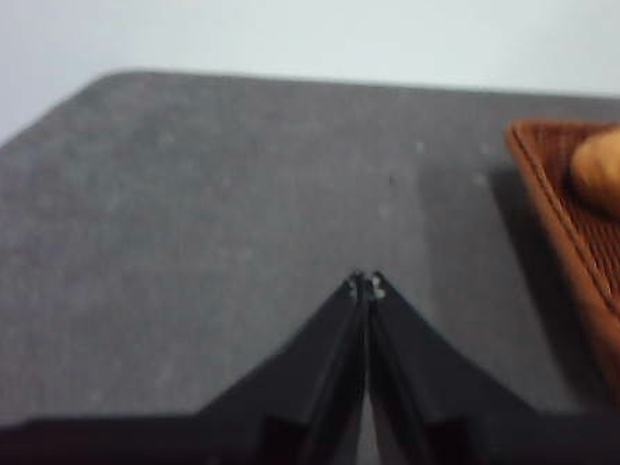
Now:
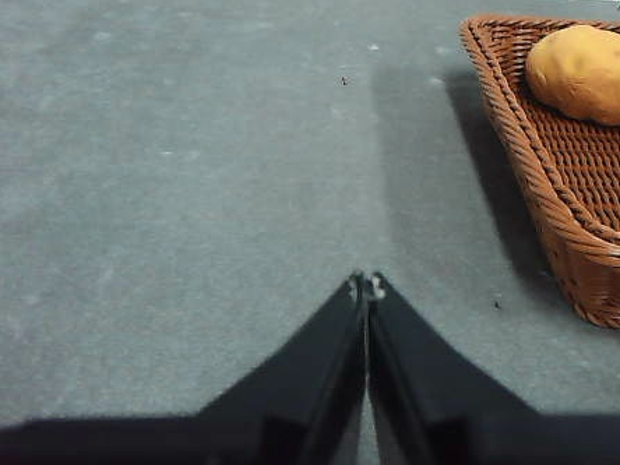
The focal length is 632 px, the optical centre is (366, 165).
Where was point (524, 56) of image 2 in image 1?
[567, 159]
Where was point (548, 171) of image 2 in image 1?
[593, 274]
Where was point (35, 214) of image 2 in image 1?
[101, 311]
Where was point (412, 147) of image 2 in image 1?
[458, 247]
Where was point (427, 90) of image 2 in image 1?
[473, 189]
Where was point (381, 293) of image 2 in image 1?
on the gripper
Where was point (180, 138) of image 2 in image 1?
[236, 237]
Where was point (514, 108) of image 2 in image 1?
[558, 210]
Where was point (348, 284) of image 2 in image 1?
on the gripper
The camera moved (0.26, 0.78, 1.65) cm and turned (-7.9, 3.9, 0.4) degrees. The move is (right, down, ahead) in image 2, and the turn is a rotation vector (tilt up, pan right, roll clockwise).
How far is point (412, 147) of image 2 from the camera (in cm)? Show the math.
In image 1: (458, 247)
Lens distortion: small
Corrected for the turn = (458, 247) rotated by (7.9, -3.9, -0.4) degrees = (414, 159)
Disparity in y = 159 - 147 = 12 px
Pixels from centre = 159 - 165 = -6 px
Depth = (focal length * move down - pixels from centre * move ahead) / disparity = (632 * 0.78 - (-6) * 1.65) / 12 = (492.96 - (-9.9)) / 12 = 502.86 / 12 = 41.9 cm
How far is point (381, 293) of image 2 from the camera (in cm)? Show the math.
In image 1: it moves with the camera, so can't triangulate
Depth: about 11.8 cm
